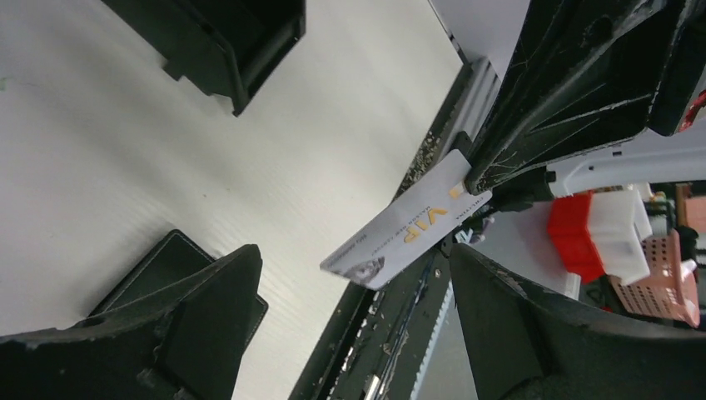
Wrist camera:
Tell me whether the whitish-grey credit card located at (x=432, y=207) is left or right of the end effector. right
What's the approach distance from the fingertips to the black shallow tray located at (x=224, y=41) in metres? 0.151
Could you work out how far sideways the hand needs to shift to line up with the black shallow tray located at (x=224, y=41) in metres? left by 0.086
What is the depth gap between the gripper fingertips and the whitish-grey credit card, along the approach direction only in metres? 0.027
